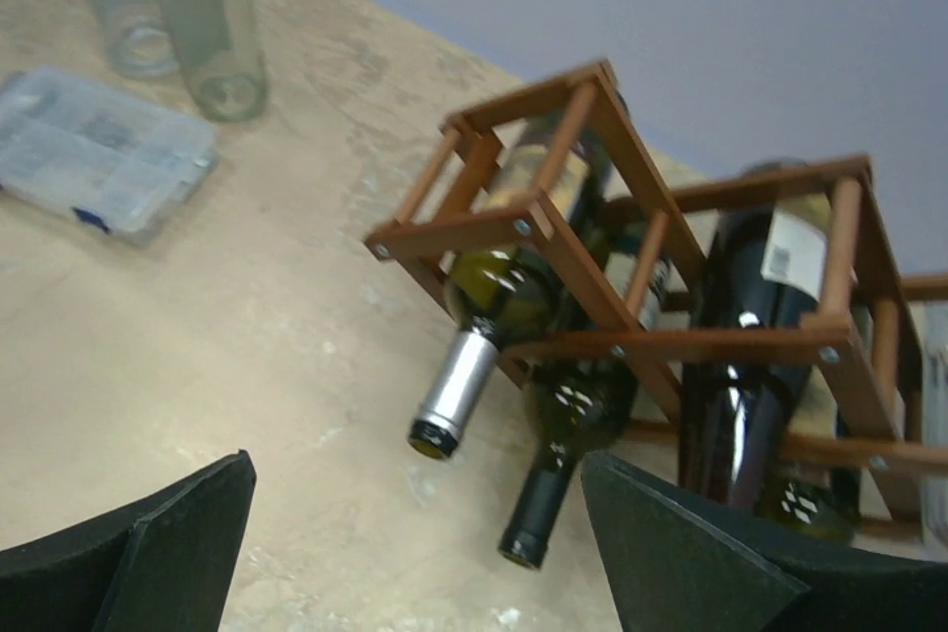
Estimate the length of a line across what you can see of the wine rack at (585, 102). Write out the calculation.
Real size ≈ 35.5 cm
Edge pixels: (417, 176), (922, 363)
Apparent size = √((922 − 417)² + (363 − 176)²) = 539 px
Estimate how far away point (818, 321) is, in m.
0.265
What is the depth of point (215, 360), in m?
0.479
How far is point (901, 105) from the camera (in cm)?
48.6
